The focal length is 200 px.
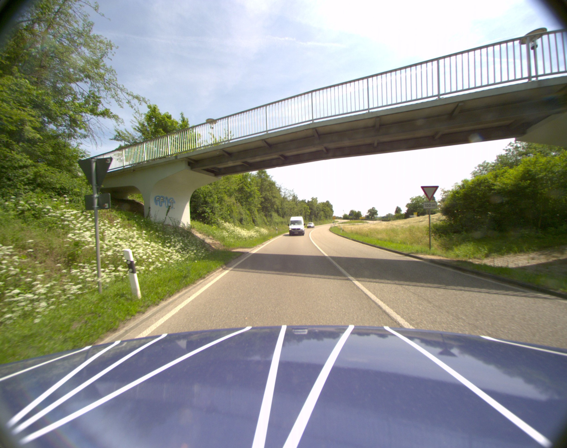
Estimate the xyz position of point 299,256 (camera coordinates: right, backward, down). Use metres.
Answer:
(0.75, -10.25, 1.54)

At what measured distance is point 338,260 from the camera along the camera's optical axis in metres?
8.95

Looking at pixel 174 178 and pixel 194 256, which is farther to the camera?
pixel 174 178

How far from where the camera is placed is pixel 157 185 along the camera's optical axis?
1174 cm

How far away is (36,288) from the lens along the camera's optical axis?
4.05 meters

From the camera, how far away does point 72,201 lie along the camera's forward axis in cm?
781

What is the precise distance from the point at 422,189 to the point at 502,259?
4.14m

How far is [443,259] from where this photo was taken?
29.0 ft

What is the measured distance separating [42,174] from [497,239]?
19.1 m

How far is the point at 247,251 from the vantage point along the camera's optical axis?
39.6 ft

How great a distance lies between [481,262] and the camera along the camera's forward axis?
8.38m

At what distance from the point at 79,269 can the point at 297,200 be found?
2960 inches

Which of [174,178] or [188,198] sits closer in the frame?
[174,178]

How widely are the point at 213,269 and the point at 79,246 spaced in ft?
11.0

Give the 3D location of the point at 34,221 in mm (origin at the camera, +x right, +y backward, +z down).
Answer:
(-7379, -5884, -148)

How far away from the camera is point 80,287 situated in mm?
4585

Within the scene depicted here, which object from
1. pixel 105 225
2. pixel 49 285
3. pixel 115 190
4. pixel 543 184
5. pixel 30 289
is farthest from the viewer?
pixel 115 190

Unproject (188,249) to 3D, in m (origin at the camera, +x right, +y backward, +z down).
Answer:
(-4.35, -9.04, 1.05)

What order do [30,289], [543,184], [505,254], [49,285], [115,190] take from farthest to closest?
[115,190], [543,184], [505,254], [49,285], [30,289]

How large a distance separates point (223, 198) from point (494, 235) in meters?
20.0

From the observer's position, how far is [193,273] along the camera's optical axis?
594 centimetres

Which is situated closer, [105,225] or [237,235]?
[105,225]

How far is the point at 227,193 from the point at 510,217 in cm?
2251
